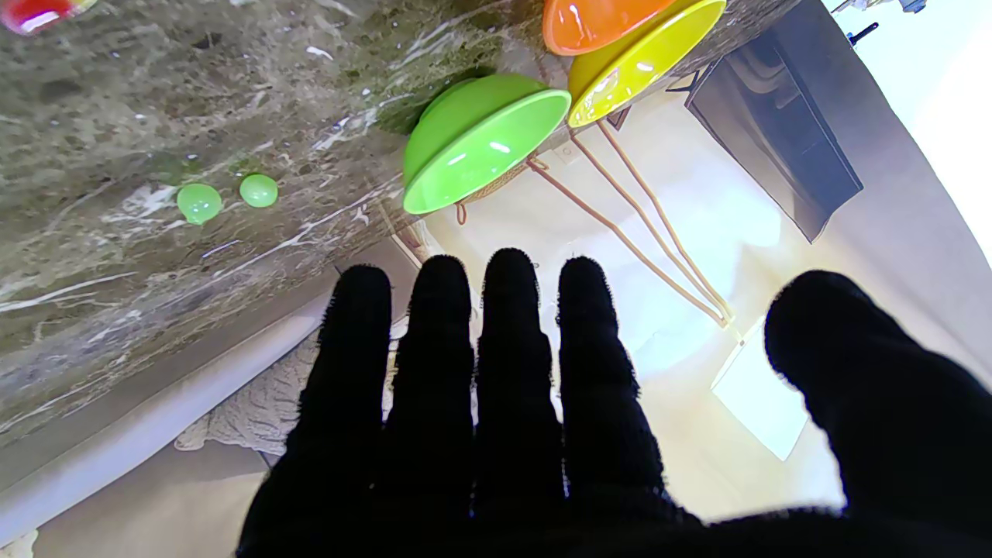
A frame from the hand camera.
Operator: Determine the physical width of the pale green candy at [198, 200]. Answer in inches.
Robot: 0.8 inches
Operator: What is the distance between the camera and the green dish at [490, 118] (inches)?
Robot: 10.0 inches
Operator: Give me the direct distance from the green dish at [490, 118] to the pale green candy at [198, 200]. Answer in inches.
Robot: 6.5 inches
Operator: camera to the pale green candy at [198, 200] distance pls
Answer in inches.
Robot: 8.7 inches
